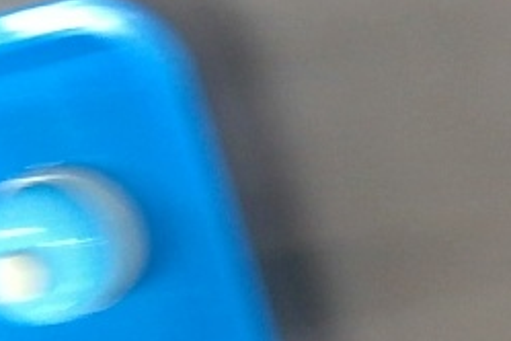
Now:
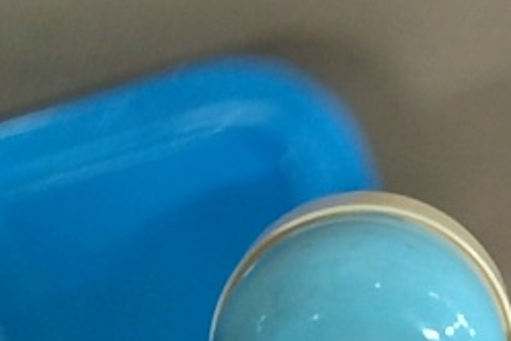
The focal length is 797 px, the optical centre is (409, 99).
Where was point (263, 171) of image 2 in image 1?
[135, 80]
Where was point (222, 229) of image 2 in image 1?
[106, 122]
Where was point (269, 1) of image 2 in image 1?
out of view
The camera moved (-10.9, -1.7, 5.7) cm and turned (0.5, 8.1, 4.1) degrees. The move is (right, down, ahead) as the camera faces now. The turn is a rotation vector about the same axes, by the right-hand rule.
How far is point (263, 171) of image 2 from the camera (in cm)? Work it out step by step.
Match in image 1: (135, 80)
Lens distortion: small
Without the rotation = (135, 80) rotated by (-0.5, -8.1, -4.1) degrees = (1, 111)
Disparity in x = 1 - 263 = -262 px
Pixels from centre = 1 - 409 = -408 px
Depth = (focal length * move right - pixels from centre * move ahead) / disparity = (797 * (-10.9) - (-408) * 5.7) / (-262) = (-8687.3 - (-2325.6)) / (-262) = -6361.7 / (-262) = 24.3 cm
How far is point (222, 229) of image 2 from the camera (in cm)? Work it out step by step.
Match in image 1: (106, 122)
Lens distortion: small
Without the rotation = (106, 122) rotated by (-0.5, -8.1, -4.1) degrees = (-28, 158)
Disparity in x = -28 - 222 = -250 px
Pixels from centre = -28 - 409 = -437 px
Depth = (focal length * move right - pixels from centre * move ahead) / disparity = (797 * (-10.9) - (-437) * 5.7) / (-250) = (-8687.3 - (-2490.9)) / (-250) = -6196.4 / (-250) = 24.8 cm
